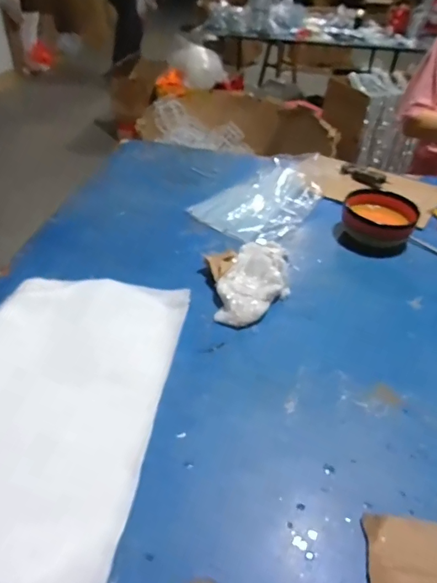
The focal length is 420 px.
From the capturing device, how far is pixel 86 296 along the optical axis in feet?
1.985

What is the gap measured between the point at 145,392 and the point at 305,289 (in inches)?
14.37

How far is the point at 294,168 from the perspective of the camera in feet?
3.294

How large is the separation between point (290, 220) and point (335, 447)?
521 millimetres

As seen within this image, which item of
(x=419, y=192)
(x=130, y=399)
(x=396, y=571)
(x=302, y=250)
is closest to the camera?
(x=396, y=571)

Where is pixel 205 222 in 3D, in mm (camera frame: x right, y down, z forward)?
(-27, -145, 885)

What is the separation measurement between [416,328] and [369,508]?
0.324 metres

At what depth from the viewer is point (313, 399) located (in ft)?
1.841

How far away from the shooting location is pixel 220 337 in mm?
647

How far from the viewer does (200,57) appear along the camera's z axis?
2.333 m

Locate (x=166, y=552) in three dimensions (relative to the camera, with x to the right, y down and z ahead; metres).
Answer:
(-0.052, 0.259, 0.416)

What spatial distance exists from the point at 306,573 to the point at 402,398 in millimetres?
267

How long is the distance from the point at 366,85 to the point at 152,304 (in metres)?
1.871

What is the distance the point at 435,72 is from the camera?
114.0 cm

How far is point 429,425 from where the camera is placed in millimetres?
544

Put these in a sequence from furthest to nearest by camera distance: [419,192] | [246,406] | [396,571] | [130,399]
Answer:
[419,192] → [246,406] → [130,399] → [396,571]

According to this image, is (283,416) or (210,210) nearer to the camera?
(283,416)

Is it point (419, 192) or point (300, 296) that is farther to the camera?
point (419, 192)

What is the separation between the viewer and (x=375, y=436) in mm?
520

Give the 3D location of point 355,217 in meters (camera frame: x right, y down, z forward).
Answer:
(0.285, -0.153, 0.868)

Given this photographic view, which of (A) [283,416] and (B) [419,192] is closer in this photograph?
(A) [283,416]

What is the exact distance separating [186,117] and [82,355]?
57.40 inches

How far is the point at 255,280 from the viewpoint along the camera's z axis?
2.348ft
